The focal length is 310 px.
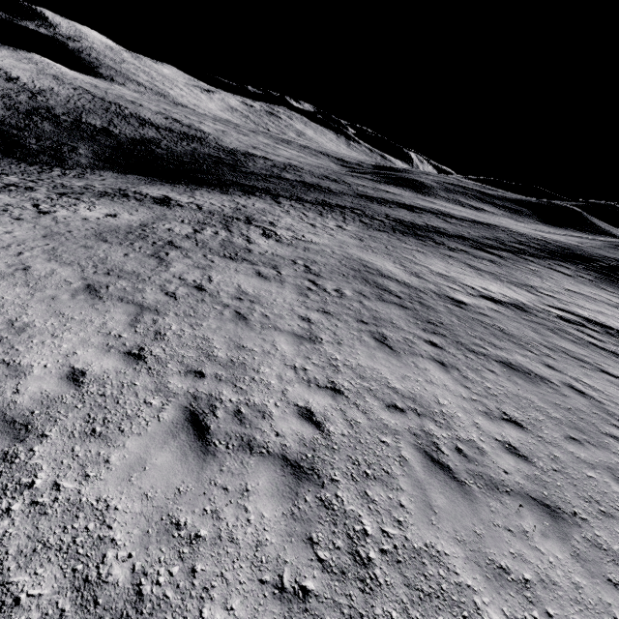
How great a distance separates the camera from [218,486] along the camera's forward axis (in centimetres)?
416

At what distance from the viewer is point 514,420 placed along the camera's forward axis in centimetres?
705

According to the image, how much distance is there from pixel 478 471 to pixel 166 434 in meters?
5.26

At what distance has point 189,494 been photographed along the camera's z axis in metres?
3.98

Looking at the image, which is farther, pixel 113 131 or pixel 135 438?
pixel 113 131

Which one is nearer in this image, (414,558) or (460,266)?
(414,558)

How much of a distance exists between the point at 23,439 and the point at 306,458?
3.91 m

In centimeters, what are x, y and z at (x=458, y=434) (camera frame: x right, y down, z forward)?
(298, 250, 617)

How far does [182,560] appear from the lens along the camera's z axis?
333 centimetres

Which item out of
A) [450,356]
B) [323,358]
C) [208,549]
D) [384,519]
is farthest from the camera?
[450,356]

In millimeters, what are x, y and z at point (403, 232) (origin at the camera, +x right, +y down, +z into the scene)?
(9707, -7915, 31859)

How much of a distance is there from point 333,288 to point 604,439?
29.6 ft

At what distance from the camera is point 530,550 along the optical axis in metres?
4.30

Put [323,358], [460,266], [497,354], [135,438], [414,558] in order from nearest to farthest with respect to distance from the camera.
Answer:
1. [414,558]
2. [135,438]
3. [323,358]
4. [497,354]
5. [460,266]

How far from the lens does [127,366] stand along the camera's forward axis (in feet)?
19.5

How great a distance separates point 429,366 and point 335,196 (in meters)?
44.3

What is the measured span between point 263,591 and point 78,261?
10.9m

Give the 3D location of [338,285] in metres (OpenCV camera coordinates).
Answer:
(1.23, -1.02, 13.34)

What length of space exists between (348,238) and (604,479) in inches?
825

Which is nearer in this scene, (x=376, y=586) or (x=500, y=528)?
(x=376, y=586)

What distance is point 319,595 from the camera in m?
3.33

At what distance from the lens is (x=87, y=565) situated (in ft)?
10.2

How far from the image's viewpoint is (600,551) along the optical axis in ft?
14.9
